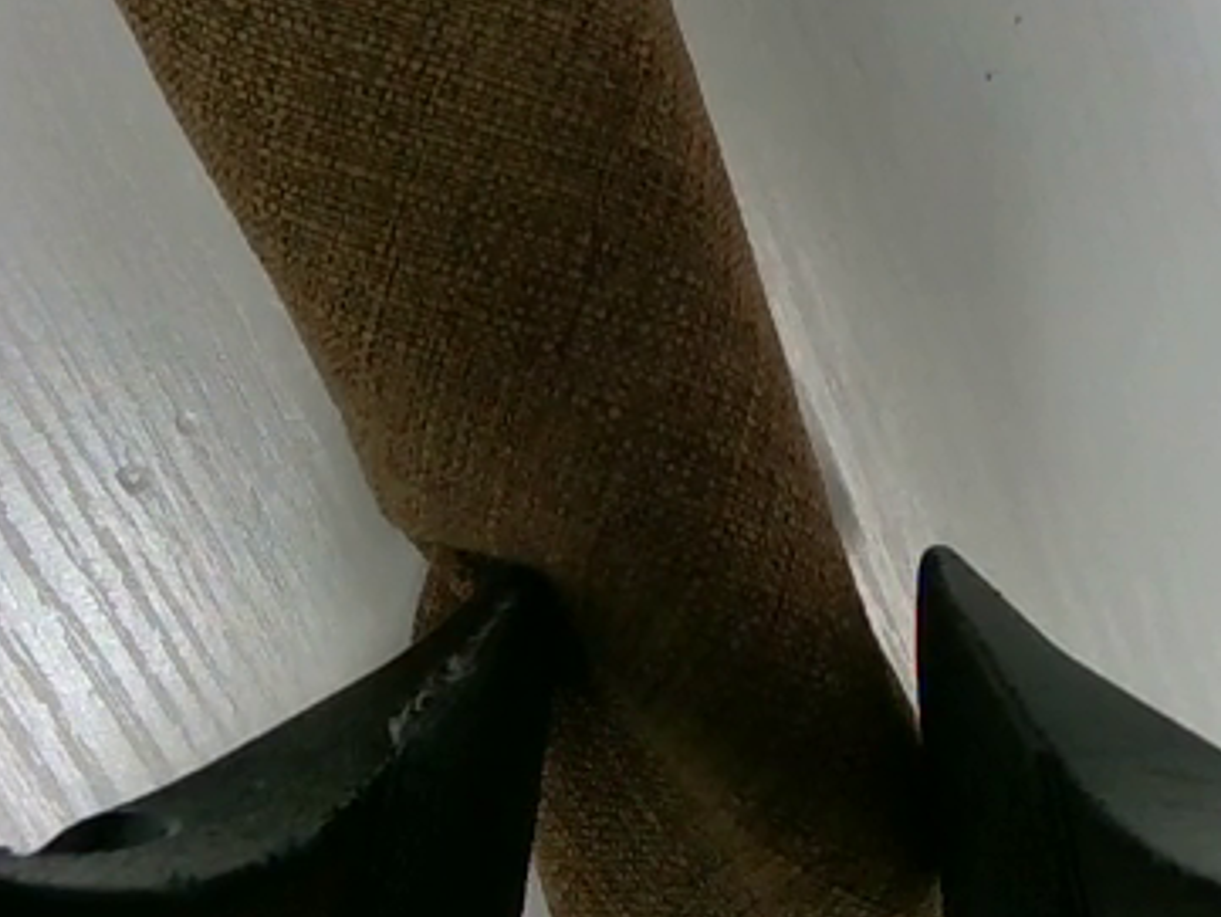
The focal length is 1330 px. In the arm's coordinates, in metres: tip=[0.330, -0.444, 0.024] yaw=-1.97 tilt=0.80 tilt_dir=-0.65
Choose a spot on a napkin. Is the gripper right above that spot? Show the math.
Napkin: pixel (515, 191)
Going straight down, the gripper lands at: (720, 563)
Offset right in the image ≈ -0.023 m
Offset up in the image ≈ 0.041 m
Image right, in the arm's axes = (cos(yaw), sin(yaw)) = (cos(-1.97), sin(-1.97)) = (-0.389, -0.921)
Image up, in the arm's axes = (-sin(yaw), cos(yaw)) = (0.921, -0.389)
Move = offset right × image right + offset up × image up = -0.023 × (-0.389, -0.921) + 0.041 × (0.921, -0.389) = (0.047, 0.005) m
Target = tip + move = (0.330, -0.444) + (0.047, 0.005) = (0.377, -0.439) m
Length of the move = √(0.047² + 0.005²) = 0.047 m
Lined up (within 0.02 m)? 0.047 ≥ 0.02, so no
